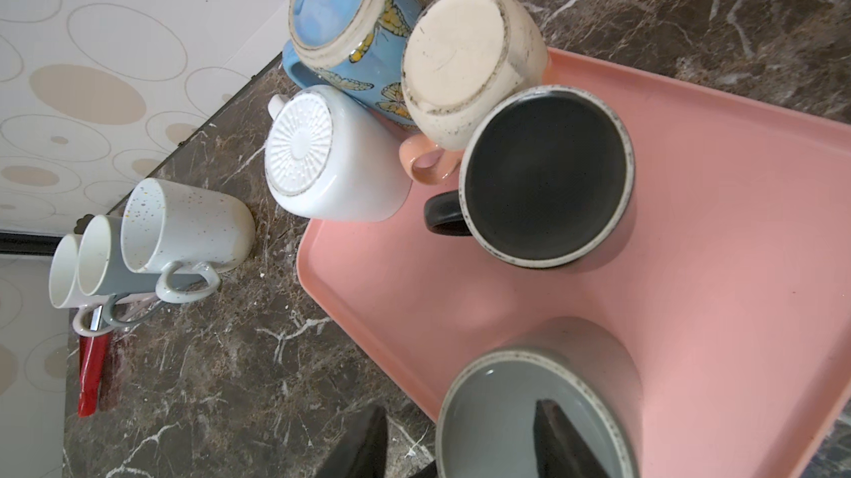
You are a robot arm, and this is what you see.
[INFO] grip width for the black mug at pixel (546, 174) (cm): 7.7
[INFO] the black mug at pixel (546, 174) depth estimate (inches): 6.0
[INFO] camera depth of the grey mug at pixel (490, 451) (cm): 13.4
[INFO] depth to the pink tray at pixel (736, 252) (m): 0.192
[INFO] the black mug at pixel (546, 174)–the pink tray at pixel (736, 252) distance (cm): 13.0
